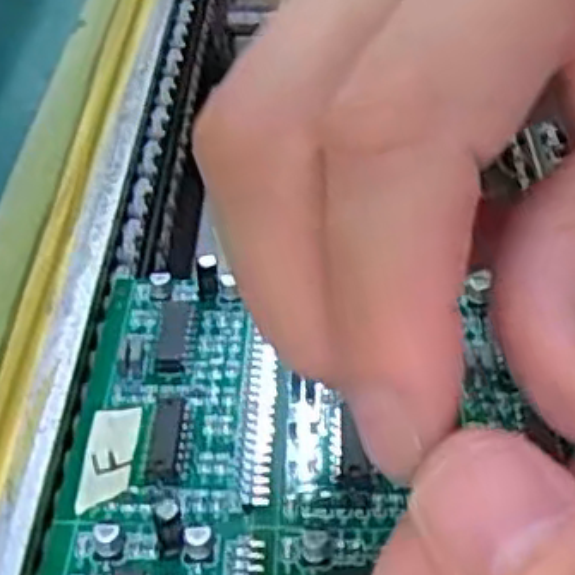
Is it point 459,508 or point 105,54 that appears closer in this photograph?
point 459,508

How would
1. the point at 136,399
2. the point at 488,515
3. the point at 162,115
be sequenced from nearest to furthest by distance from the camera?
the point at 488,515 → the point at 136,399 → the point at 162,115

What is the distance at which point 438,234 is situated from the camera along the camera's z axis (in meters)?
0.113

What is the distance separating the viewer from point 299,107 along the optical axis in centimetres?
12.2

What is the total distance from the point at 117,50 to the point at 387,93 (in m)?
0.217

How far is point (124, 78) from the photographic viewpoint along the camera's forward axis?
302mm

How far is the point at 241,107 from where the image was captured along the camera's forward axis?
0.123 metres

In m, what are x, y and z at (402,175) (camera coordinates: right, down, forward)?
(0.013, -0.013, 0.111)

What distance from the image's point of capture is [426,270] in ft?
0.372

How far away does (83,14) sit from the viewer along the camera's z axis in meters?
0.321

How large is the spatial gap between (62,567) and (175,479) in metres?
0.026

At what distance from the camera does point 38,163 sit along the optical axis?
25.6 centimetres

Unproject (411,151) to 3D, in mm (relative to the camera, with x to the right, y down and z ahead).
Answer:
(14, -15, 110)

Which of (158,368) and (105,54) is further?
(105,54)

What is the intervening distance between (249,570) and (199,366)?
51 mm

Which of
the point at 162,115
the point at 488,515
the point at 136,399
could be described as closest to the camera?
the point at 488,515

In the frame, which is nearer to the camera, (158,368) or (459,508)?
(459,508)

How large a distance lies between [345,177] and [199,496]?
0.101 metres

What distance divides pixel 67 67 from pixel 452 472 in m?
0.217

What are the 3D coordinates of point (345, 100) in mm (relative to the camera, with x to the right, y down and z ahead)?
(7, -22, 116)

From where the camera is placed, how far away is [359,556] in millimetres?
187

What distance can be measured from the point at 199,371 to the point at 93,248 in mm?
46

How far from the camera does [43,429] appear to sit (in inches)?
8.00
